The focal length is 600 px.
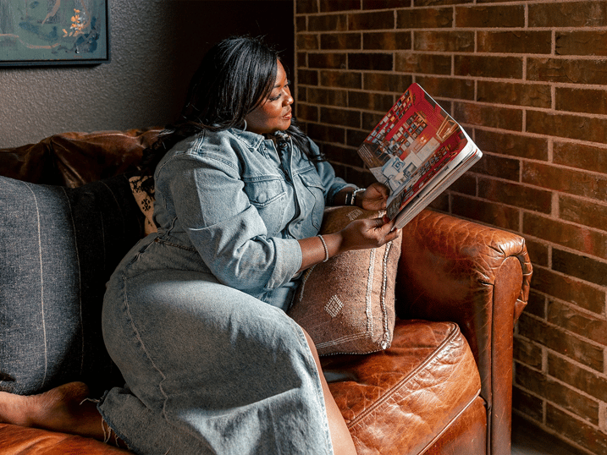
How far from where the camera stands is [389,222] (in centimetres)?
154

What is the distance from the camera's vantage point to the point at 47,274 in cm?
153

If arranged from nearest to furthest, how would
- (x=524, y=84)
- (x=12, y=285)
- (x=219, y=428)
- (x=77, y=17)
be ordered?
(x=219, y=428)
(x=12, y=285)
(x=524, y=84)
(x=77, y=17)

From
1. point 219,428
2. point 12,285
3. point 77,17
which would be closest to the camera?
point 219,428

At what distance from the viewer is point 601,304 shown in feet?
5.63

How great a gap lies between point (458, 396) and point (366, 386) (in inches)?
10.2

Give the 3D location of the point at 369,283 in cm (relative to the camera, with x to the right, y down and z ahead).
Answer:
(18, 15, 160)

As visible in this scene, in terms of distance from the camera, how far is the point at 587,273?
174 cm

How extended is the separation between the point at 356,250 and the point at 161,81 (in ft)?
4.14

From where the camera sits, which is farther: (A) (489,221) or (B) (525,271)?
(A) (489,221)

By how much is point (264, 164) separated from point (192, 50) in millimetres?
1109

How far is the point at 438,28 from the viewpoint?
2.03 m

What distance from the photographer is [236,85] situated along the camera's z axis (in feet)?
5.17

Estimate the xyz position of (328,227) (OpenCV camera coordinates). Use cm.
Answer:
(8, 0, 176)

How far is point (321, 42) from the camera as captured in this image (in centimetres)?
261

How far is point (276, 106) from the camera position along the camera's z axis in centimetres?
165

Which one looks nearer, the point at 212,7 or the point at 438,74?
the point at 438,74

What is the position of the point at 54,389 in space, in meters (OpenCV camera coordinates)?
(-0.62, 0.41, 1.49)

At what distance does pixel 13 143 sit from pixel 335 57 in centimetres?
131

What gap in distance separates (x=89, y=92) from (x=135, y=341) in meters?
1.26

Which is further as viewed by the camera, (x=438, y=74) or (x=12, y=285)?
(x=438, y=74)

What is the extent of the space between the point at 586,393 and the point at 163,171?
1.42 m

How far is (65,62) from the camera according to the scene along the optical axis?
217cm
